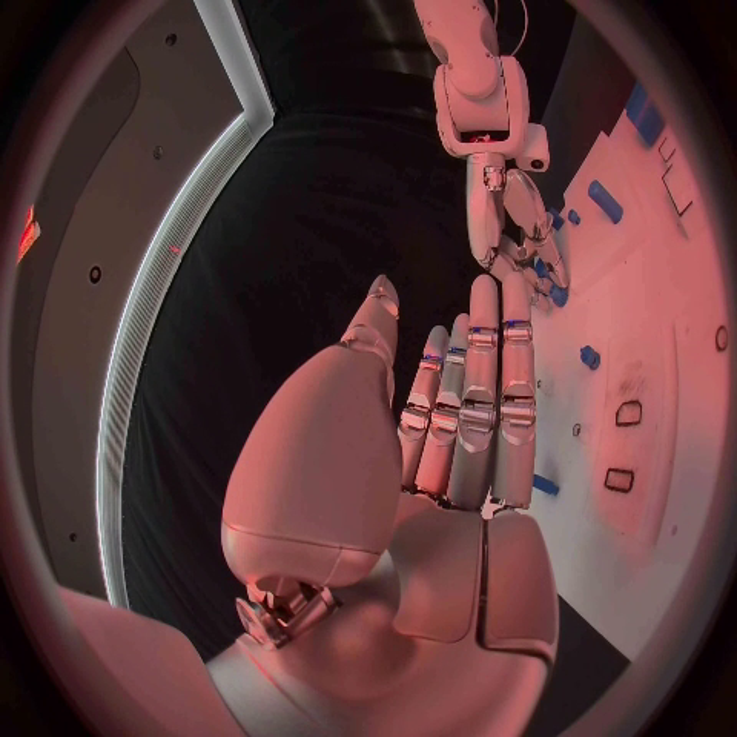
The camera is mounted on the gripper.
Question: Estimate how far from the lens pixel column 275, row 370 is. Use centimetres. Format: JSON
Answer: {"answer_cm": 68.5}

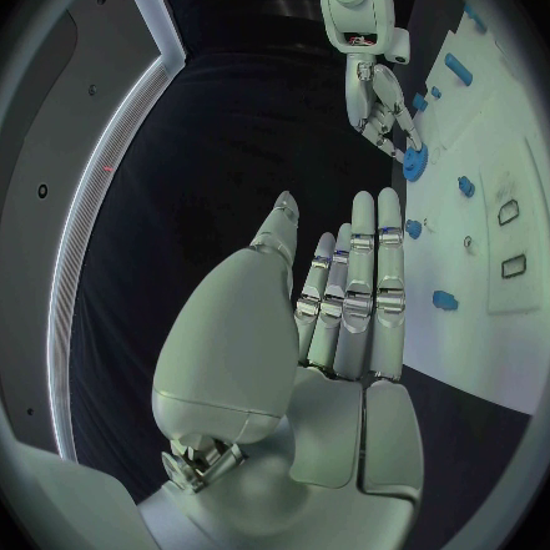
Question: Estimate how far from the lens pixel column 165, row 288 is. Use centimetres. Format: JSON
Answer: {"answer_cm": 64.3}

